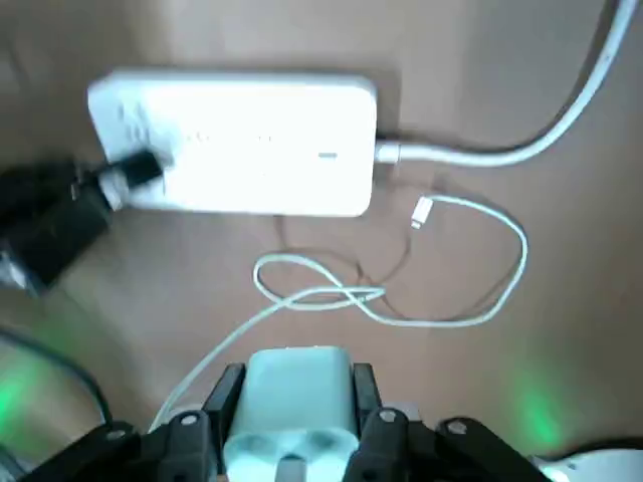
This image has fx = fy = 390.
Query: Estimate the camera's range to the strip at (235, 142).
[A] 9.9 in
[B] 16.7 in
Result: A
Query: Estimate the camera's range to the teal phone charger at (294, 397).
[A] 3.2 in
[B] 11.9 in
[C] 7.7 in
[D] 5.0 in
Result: D
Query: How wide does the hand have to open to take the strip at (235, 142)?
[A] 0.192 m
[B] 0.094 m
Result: B
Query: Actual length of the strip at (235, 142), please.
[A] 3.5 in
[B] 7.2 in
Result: B
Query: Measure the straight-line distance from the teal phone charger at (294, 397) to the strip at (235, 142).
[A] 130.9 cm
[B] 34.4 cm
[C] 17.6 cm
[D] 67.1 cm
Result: C
